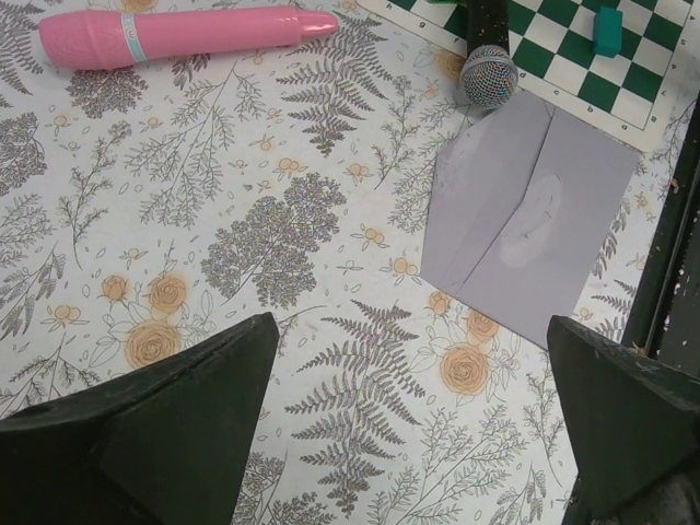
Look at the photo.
I need to move sideways to line up with the toy microphone located at (92, 38), and the move is 25 cm left.
The axial distance from the jaws to the envelope located at (533, 170) is 26 cm.
Along the gripper's pointing direction, the toy microphone located at (92, 38) lies ahead of the fingertips by 30 cm.
The envelope located at (533, 170) is positioned to the gripper's right.
